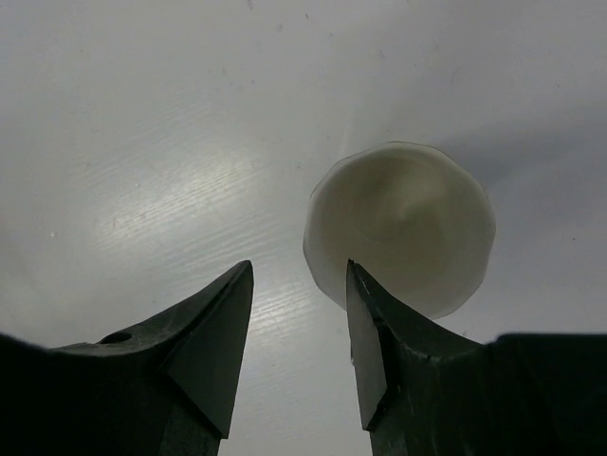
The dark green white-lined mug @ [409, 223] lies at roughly 0.268 m from the camera.
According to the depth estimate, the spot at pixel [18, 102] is 0.294 m from the camera.
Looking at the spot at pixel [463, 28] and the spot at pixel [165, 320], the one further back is the spot at pixel [463, 28].
